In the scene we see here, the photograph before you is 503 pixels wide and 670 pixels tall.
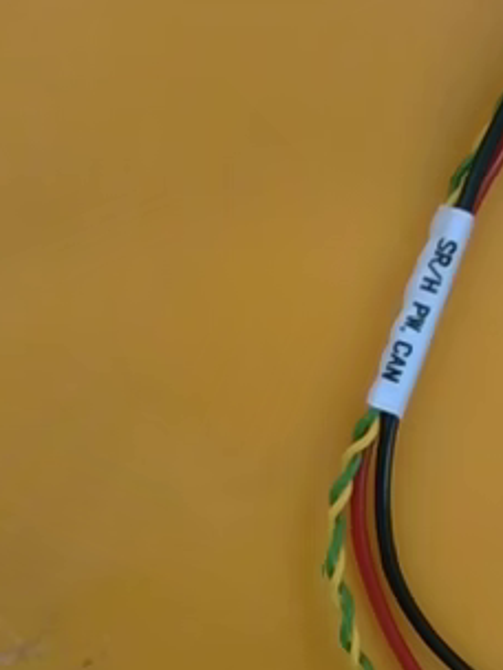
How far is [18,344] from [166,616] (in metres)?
0.04

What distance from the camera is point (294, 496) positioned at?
105 mm

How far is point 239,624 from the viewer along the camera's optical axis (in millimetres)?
106

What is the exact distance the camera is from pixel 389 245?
0.10 m

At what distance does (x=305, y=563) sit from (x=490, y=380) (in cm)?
3.2

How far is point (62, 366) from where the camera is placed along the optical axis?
10.4 cm

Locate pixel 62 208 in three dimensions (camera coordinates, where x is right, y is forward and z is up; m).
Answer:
(-0.022, 0.103, 0.014)

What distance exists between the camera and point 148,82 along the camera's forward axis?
0.10 m

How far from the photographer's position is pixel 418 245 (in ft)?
0.34

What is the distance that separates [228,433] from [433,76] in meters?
0.05

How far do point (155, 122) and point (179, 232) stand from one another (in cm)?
1.2

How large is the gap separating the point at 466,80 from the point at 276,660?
0.07 m

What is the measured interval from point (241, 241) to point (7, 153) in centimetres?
2.8

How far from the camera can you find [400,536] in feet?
0.34

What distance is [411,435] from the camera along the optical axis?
104mm

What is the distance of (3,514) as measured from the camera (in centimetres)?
10.5

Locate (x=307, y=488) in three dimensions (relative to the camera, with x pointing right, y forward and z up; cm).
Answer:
(0.7, 10.5, -1.9)

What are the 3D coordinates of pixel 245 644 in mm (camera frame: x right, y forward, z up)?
(-1, 106, -39)
